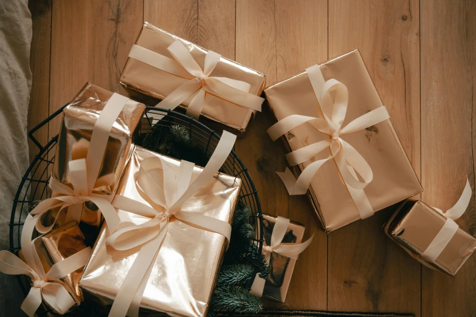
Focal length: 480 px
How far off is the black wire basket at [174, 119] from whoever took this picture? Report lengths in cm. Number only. 78.5
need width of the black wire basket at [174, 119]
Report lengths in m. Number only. 0.360
